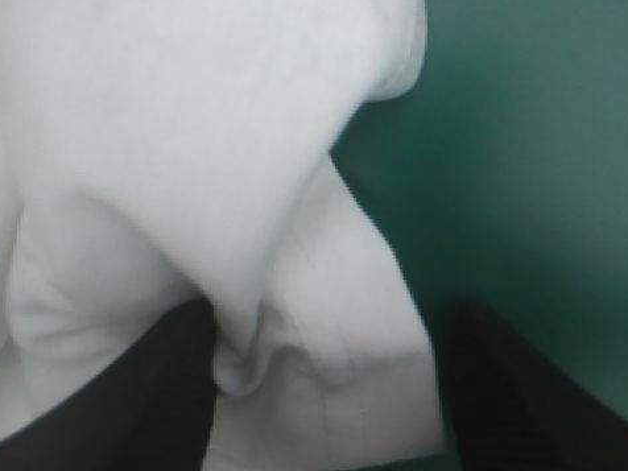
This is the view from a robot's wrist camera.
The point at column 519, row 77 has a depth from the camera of 4 inches.
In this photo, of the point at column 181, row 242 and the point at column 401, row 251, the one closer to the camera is the point at column 181, row 242.
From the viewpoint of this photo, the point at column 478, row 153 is 4 inches away.
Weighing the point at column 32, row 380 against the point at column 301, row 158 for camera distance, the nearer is the point at column 301, row 158.
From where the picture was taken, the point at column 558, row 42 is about 4 inches away.
